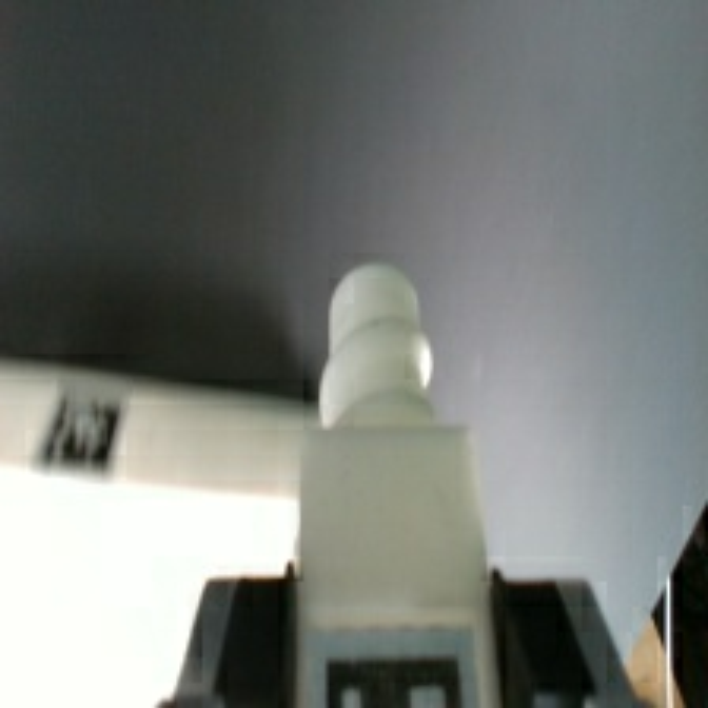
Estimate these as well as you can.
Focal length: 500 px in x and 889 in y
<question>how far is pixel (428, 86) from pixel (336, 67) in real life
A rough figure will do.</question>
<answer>Approximately 0.04 metres</answer>
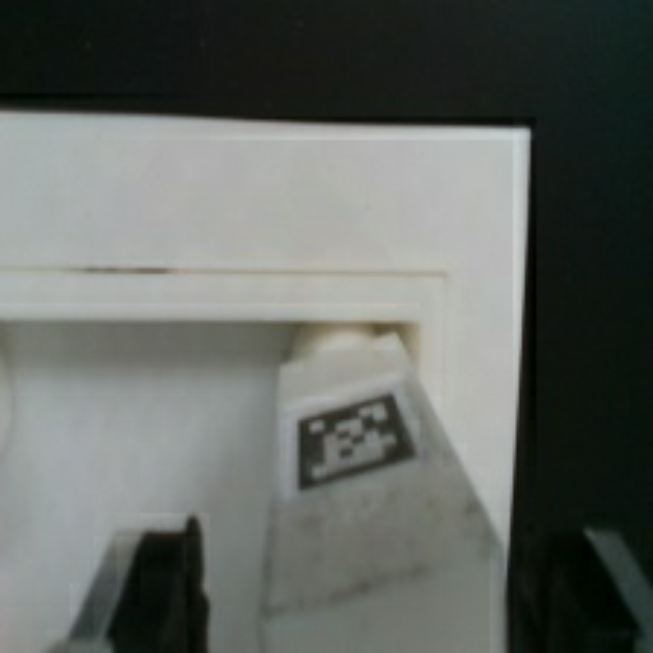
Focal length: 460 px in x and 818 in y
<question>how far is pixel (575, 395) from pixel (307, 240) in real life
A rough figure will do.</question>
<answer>Approximately 0.10 metres</answer>
